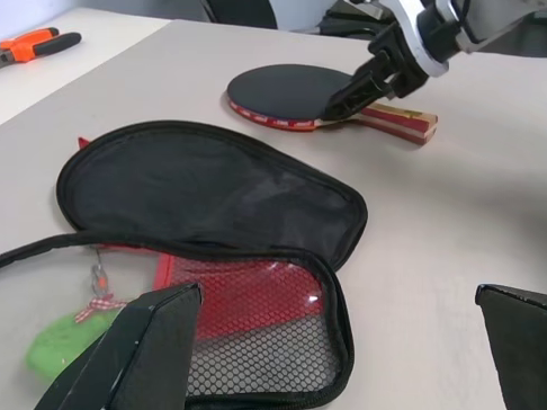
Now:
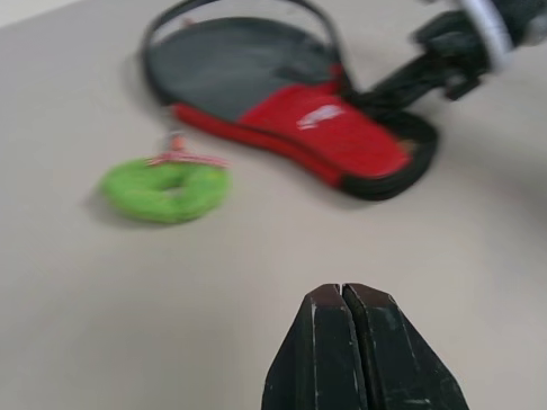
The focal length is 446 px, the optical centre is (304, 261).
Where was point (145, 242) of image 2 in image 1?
hidden
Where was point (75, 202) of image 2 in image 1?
[15, 360]
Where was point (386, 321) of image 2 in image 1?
on the gripper
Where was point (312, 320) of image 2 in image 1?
on the gripper
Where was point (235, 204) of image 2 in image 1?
hidden
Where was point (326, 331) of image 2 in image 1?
on the gripper
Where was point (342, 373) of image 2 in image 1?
on the gripper
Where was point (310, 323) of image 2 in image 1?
on the gripper
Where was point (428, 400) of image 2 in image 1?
on the gripper
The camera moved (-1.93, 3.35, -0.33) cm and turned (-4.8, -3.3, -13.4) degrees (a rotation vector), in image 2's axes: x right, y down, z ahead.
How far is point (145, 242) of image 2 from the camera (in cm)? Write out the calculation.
Same point in image 1: hidden, so can't triangulate
Estimated depth ≈ 25.6 cm
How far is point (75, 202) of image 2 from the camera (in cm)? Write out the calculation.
Same point in image 1: (15, 360)
Lens distortion: small
Corrected for the turn = (15, 360) rotated by (4.8, 3.3, 13.4) degrees = (42, 256)
Parallax in y = 256 - 202 = 54 px
Pixels from centre = 256 - 261 = -5 px
Depth = (focal length · move down - pixels from centre · move ahead) / parallax = (446 · 3.35 - (-5) · (-0.33)) / 54 = (1494.1 - 1.65) / 54 = 1492.45 / 54 = 27.6 cm
